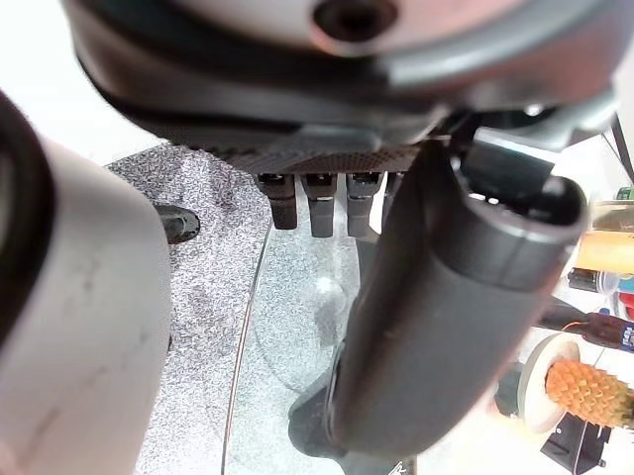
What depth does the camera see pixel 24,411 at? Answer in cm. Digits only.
7.9
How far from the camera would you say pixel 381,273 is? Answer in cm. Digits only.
7.5
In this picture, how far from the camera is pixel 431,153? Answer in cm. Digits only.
6.1
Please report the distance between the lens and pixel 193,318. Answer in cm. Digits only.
62.0
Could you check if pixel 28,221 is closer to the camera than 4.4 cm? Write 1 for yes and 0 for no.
0
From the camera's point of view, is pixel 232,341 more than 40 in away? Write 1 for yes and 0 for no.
0
